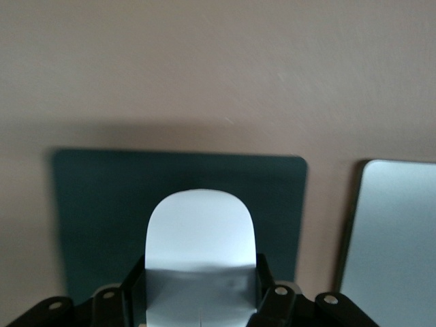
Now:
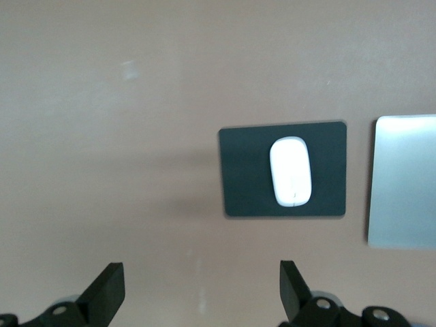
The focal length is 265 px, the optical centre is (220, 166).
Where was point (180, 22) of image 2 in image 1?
out of view
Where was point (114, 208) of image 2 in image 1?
out of view
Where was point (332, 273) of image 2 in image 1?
out of view
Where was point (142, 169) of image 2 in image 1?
out of view
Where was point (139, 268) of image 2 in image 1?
out of view
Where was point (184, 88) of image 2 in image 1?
out of view
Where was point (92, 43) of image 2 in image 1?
out of view
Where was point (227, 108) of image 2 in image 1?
[70, 116]
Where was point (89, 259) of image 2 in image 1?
out of view
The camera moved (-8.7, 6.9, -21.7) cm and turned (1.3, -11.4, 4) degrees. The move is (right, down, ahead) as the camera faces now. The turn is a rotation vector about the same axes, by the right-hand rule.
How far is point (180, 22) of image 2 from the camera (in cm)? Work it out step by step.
In image 1: out of view, so can't triangulate
Estimated depth ≈ 42.1 cm
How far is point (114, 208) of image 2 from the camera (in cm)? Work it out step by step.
In image 1: out of view, so can't triangulate
Estimated depth ≈ 51.6 cm
